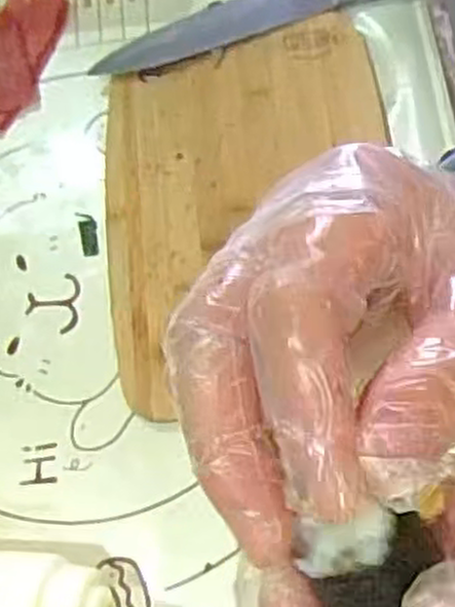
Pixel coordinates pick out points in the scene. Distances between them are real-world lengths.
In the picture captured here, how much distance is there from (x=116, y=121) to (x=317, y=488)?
46.4 centimetres

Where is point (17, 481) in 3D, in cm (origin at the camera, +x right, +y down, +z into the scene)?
(-13.2, 11.3, 51.3)

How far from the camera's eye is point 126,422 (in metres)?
0.513

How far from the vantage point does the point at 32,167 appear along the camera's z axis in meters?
0.575

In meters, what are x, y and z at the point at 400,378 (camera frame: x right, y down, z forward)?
(0.033, 0.014, 0.150)

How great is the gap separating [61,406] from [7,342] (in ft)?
0.195

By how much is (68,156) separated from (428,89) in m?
0.261

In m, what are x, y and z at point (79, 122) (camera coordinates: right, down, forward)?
(-0.106, -0.130, 0.579)

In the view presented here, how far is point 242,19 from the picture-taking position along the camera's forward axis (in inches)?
22.59

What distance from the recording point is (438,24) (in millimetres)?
572

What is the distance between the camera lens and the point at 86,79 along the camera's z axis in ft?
1.903

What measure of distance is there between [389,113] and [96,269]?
230 mm

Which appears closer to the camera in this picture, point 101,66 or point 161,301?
point 161,301

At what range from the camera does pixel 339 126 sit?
542mm

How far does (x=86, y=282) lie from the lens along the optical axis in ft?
1.794

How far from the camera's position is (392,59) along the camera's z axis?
1.822 ft

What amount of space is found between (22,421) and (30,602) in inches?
4.71

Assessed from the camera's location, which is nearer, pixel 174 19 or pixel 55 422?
pixel 55 422

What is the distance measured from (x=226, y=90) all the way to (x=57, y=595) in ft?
1.126

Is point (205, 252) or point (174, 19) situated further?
point (174, 19)

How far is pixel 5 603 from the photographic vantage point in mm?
449
